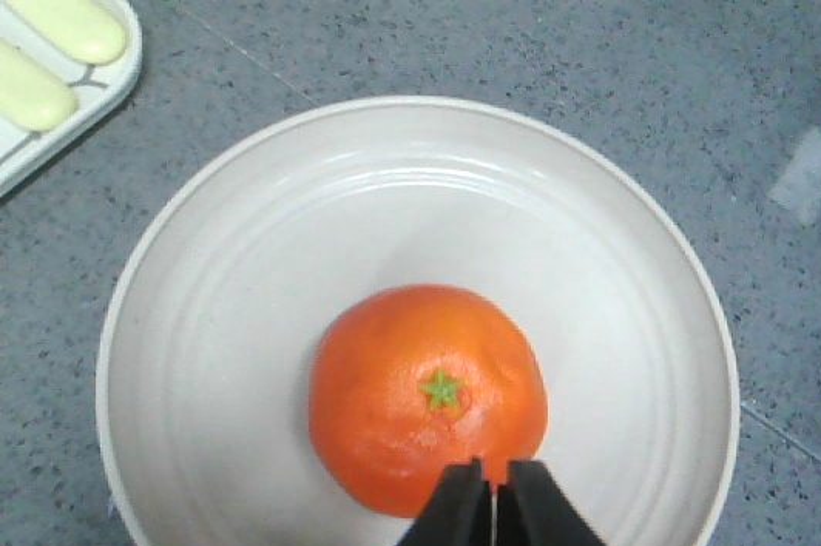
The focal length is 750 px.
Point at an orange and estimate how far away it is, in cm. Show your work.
Position in the image: (426, 378)
Edges: (311, 434), (533, 355)
Apparent span = sqrt((533 - 311)^2 + (434 - 355)^2) = 236 px
Actual span ≈ 6.7 cm
Depth = focal length * actual span / apparent span = 750 * 6.7 / 236 = 21.3 cm
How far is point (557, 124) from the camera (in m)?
0.310
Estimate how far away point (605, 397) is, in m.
0.272
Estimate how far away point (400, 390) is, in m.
0.202
